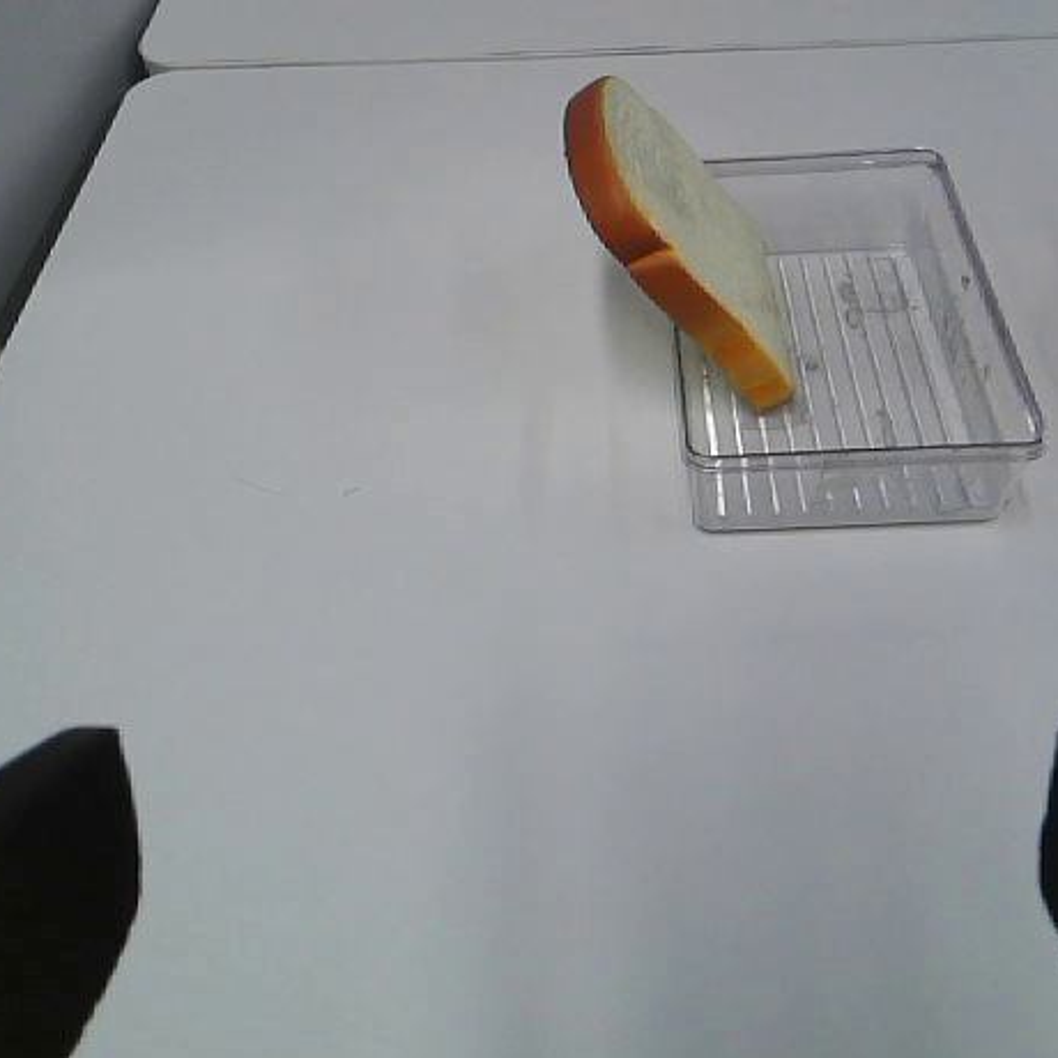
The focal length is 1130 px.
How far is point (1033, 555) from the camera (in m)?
0.44
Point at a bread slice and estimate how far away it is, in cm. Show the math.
Location: (652, 201)
Opposite edges: (568, 101), (789, 362)
Apparent size = √((789 − 568)² + (362 − 101)²) = 342 px
True size ≈ 14.1 cm
Depth = focal length × true size / apparent size = 1130 × 14.1 / 342 = 46.6 cm
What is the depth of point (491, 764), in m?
0.39
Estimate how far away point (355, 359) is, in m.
0.53
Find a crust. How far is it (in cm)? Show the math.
Location: (764, 380)
Opposite edges: (569, 101), (759, 409)
Apparent size = √((759 − 569)² + (409 − 101)²) = 362 px
True size ≈ 14.7 cm
Depth = focal length × true size / apparent size = 1130 × 14.7 / 362 = 45.9 cm
